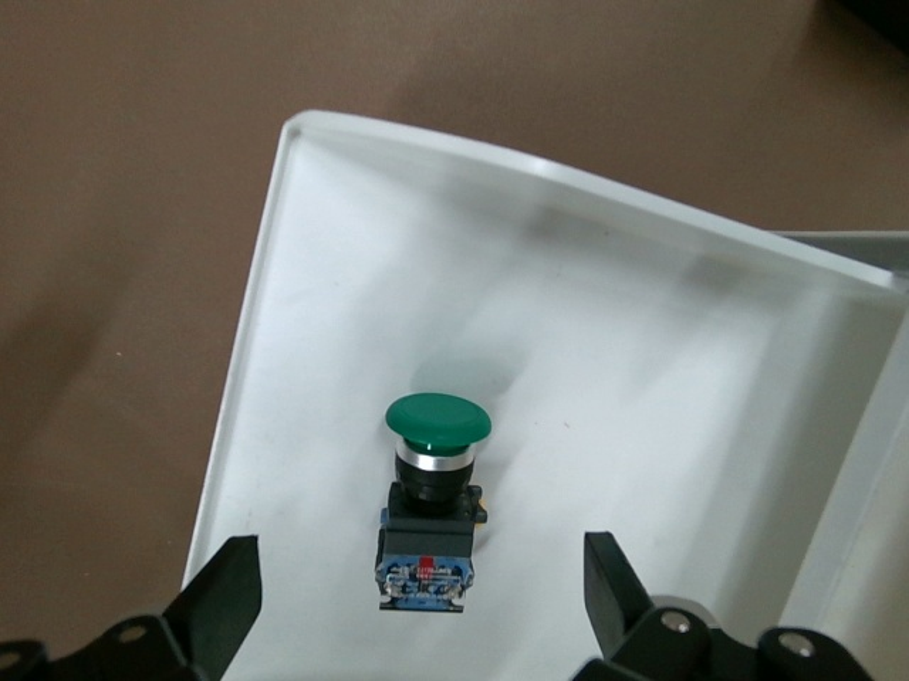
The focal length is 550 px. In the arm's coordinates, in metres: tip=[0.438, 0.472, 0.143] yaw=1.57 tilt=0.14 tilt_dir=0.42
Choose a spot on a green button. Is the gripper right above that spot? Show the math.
Green button: at (441, 424)
Going straight down, the gripper lands at: (421, 487)
Gap right in the picture ≈ 0.007 m
Gap up in the picture ≈ 0.023 m
Picture right, in the arm's axes = (cos(yaw), sin(yaw)) = (cos(1.57), sin(1.57)) = (0.001, 1.000)
Picture up, in the arm's axes = (-sin(yaw), cos(yaw)) = (-1.000, 0.001)
Move = gap right * picture right + gap up * picture up = 0.007 * (0.001, 1.000) + 0.023 * (-1.000, 0.001) = (-0.023, 0.007) m
Target = tip + move = (0.438, 0.472) + (-0.023, 0.007) = (0.415, 0.479) m
Distance to move = sqrt((-0.023)^2 + 0.007^2) = 0.024 m
Lined up (within 0.02 m)? 0.024 >= 0.02, so no
